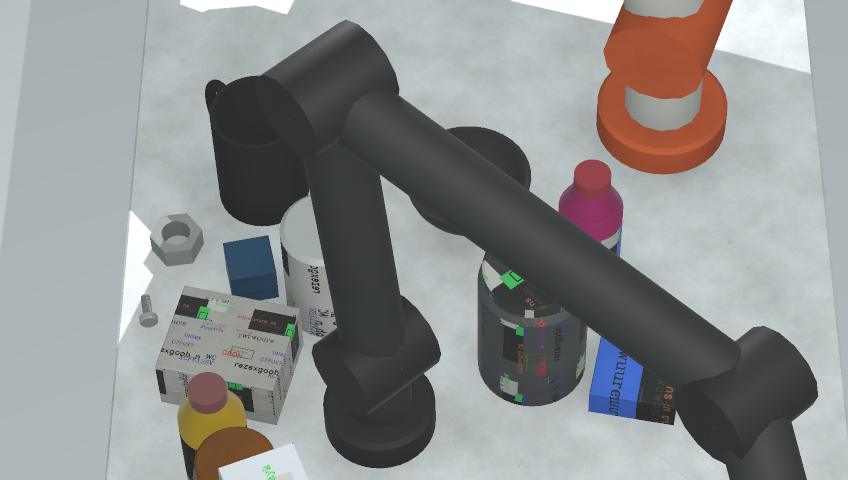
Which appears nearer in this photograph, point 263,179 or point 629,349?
point 629,349

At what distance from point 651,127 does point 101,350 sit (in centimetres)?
100.5

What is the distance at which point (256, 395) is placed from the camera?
7.000 ft

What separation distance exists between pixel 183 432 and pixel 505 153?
16.08 inches

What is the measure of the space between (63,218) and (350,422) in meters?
1.153

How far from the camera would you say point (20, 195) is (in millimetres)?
3222

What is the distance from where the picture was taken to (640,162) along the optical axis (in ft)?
7.526

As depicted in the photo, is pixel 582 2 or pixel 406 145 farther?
pixel 582 2

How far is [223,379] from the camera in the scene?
80.38 inches

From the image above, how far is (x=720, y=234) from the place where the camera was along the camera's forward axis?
7.440 ft

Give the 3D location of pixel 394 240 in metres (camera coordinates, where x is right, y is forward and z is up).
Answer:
(-0.025, 2.270, 0.000)

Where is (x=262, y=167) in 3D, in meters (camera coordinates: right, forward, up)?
(-0.134, 2.215, 0.060)

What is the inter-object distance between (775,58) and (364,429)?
1.780 feet

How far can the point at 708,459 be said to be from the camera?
213.8cm

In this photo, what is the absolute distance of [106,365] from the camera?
10.094 feet

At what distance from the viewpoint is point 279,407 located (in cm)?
216.1

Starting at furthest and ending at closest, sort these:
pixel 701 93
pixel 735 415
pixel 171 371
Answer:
pixel 701 93, pixel 171 371, pixel 735 415
